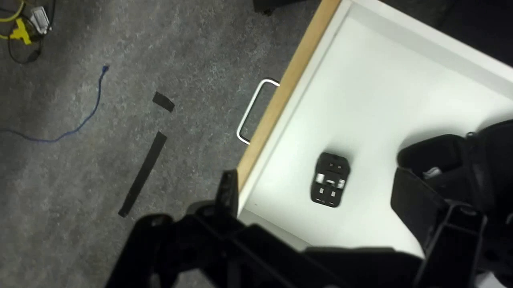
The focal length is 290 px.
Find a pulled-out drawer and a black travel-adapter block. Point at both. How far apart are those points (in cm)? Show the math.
Pulled-out drawer: at (373, 80), depth: about 45.2 cm
Black travel-adapter block: at (330, 180), depth: about 46.4 cm
Gap across the image: about 16.8 cm
Depth gap = 46.4 - 45.2 = 1.2 cm
Distance = sqrt(gap across the image^2 + depth gap^2) = sqrt(16.8^2 + 1.2^2) = 16.8 cm
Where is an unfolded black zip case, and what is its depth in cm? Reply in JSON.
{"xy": [432, 151], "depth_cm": 44.7}
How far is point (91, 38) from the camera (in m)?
1.306
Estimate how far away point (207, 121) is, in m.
1.301
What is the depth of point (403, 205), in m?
0.149
